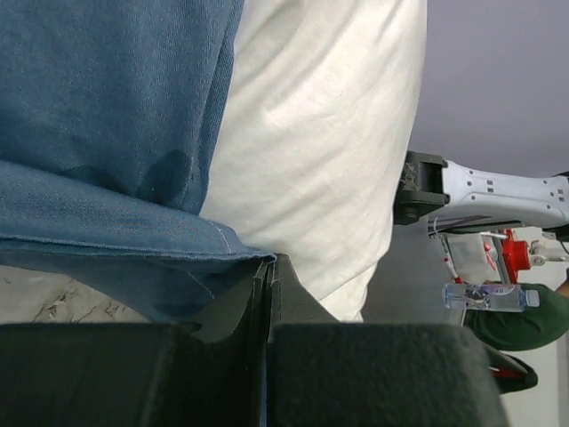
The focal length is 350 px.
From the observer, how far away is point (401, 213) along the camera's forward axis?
1.417ft

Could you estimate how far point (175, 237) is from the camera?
4.12 inches

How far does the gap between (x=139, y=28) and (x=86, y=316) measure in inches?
9.23

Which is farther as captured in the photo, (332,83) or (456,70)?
(456,70)

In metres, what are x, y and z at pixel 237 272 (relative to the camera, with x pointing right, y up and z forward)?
(-0.018, -0.020, 0.129)

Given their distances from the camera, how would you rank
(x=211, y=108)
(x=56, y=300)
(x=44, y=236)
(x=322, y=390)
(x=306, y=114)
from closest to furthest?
(x=322, y=390) < (x=44, y=236) < (x=211, y=108) < (x=306, y=114) < (x=56, y=300)

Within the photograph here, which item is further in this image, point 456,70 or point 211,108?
point 456,70

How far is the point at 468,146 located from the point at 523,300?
34.7 cm

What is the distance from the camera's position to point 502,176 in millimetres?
448

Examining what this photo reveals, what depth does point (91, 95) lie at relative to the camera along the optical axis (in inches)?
3.79

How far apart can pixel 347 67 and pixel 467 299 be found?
30.77 inches

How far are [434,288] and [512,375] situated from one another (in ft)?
3.729

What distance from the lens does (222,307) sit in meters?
0.087

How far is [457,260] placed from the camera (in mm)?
867

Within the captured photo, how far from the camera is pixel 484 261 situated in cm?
83.7

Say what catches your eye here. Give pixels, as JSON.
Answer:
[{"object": "pillow", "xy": [320, 133]}]

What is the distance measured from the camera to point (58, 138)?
9.6cm

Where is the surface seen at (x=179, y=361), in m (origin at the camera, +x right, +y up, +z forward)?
(-0.011, -0.014, 0.034)
